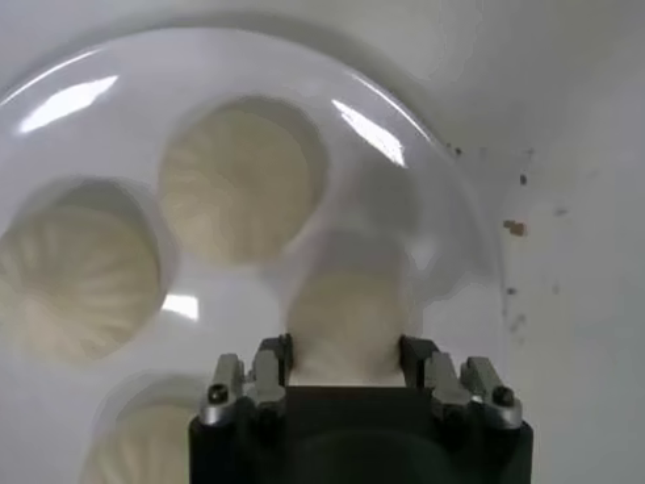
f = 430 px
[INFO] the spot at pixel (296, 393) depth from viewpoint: 16.1 centimeters.
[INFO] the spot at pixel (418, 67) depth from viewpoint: 25.3 centimeters.
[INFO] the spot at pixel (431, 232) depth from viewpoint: 24.8 centimeters.
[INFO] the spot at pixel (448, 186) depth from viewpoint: 24.1 centimeters.
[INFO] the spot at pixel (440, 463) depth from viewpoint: 12.6 centimeters.
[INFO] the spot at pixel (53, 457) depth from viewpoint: 24.3 centimeters.
